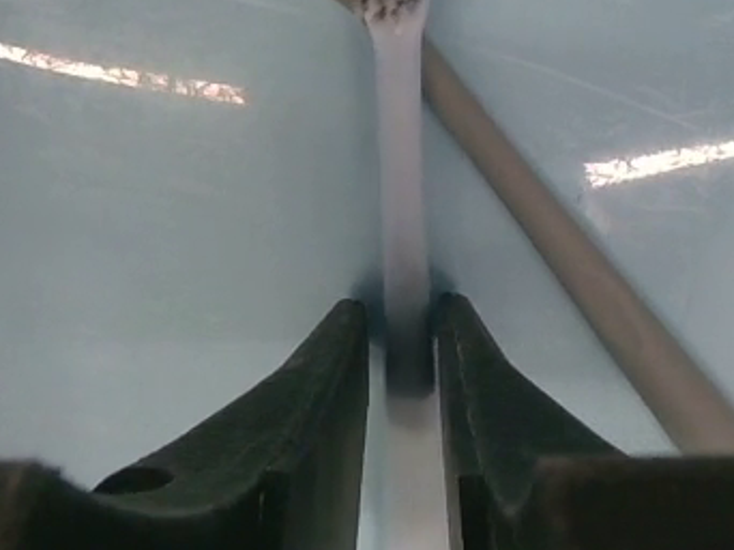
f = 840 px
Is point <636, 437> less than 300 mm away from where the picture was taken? Yes
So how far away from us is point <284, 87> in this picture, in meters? I'd say 0.129 m.
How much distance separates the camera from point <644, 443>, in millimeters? Close to 161 mm.
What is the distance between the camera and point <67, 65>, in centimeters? About 13.0 cm from the camera.
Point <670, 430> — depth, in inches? Its depth is about 6.1 in.
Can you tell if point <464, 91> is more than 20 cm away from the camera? No
